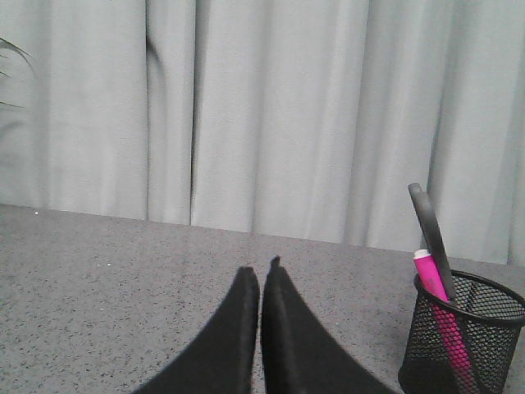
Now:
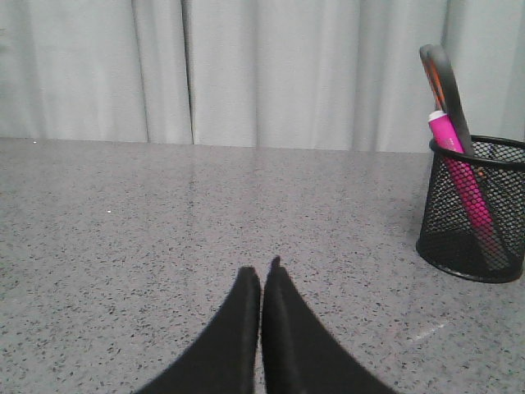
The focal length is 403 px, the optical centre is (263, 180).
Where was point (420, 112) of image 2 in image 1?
[410, 212]
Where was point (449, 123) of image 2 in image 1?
[432, 264]
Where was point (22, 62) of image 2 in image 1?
[35, 136]
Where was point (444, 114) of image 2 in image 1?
[428, 254]
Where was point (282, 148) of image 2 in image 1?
[276, 236]
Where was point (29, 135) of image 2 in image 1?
[31, 204]
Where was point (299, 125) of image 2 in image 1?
[293, 214]
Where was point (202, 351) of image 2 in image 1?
on the gripper
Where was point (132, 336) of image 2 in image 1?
out of view
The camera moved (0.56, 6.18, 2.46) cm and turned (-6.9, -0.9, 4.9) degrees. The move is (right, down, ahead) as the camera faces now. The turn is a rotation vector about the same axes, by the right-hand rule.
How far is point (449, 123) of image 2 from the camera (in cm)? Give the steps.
In image 1: (432, 264)
Lens distortion: small
With the camera's turn undone = (432, 264) rotated by (6.9, 0.9, -4.9) degrees = (441, 200)
Shift in y = 200 - 123 = 77 px
Pixels from centre = 200 - 180 = 20 px
Depth = (focal length * move down - pixels from centre * move ahead) / shift = (403 * 6.18 - 20 * 2.46) / 77 = (2490.54 - 49.2) / 77 = 2441.34 / 77 = 31.7 cm
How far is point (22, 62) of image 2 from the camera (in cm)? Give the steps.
In image 1: (35, 136)
Lens distortion: small
With the camera's turn undone = (35, 136) rotated by (6.9, 0.9, -4.9) degrees = (34, 106)
Shift in y = 106 - 62 = 44 px
Pixels from centre = 106 - 180 = -74 px
Depth = (focal length * move down - pixels from centre * move ahead) / shift = (403 * 6.18 - (-74) * 2.46) / 44 = (2490.54 - (-182.04)) / 44 = 2672.58 / 44 = 60.7 cm
